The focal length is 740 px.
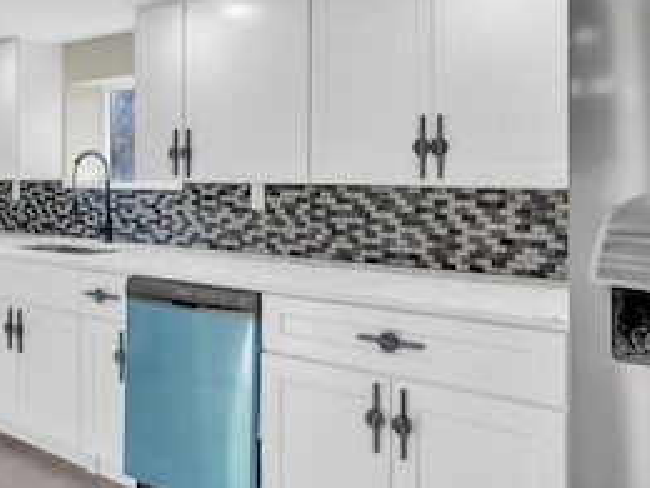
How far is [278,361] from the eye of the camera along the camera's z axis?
2712mm

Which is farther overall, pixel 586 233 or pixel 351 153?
pixel 351 153

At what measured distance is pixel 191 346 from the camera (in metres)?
2.88

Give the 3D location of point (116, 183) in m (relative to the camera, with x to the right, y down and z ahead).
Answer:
(-1.19, -0.34, 4.09)

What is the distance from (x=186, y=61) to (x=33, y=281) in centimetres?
129

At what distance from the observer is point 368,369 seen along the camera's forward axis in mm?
2521

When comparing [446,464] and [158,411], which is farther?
[158,411]

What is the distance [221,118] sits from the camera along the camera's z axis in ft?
10.6

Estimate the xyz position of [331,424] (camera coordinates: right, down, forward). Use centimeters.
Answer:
(0, 59, 262)

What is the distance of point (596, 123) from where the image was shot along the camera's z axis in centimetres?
186

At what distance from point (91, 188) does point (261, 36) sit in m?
1.71

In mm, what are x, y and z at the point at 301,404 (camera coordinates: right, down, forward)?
(-103, 540, 2679)

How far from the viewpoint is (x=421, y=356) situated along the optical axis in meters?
2.42

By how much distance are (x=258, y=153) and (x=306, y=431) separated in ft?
3.72

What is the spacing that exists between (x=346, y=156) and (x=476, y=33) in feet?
2.16

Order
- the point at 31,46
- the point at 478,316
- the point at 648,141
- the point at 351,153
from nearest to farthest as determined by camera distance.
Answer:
the point at 648,141
the point at 478,316
the point at 351,153
the point at 31,46

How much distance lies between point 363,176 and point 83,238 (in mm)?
2075

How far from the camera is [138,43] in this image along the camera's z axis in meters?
3.45

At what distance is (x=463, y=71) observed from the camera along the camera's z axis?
8.64ft

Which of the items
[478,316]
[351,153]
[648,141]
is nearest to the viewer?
[648,141]

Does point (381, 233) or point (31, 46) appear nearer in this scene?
point (381, 233)

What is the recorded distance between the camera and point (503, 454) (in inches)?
91.0

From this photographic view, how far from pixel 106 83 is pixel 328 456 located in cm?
263
